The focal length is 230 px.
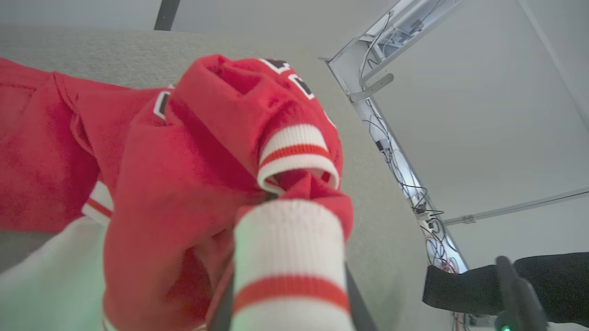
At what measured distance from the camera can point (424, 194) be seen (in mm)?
1065

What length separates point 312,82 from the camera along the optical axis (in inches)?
15.90

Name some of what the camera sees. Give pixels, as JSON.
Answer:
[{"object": "striped cuff", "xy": [294, 151]}]

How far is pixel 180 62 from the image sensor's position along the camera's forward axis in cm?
22.9
